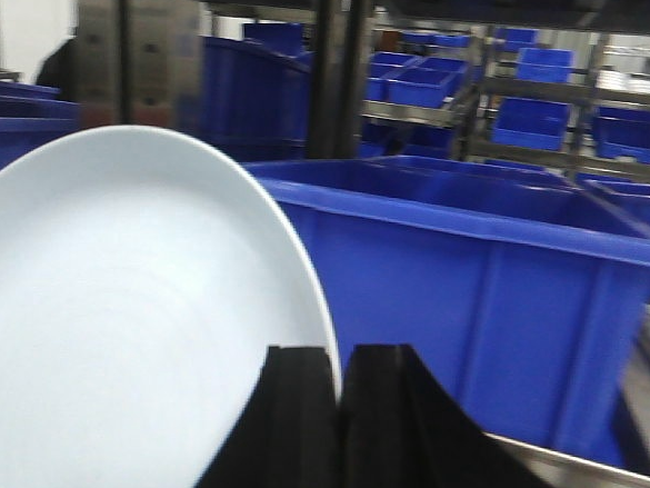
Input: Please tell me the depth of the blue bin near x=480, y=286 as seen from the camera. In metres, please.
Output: The camera is 0.372 metres from the blue bin near x=480, y=286.
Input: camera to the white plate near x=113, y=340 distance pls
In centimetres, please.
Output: About 15.4 centimetres from the camera.
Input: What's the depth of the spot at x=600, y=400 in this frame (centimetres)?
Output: Around 37.9 centimetres.
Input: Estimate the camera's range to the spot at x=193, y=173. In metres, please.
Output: The spot at x=193, y=173 sits about 0.152 metres away.
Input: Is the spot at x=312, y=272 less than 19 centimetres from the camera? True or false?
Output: True.
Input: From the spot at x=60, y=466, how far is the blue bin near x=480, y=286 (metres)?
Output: Estimated: 0.281 metres.
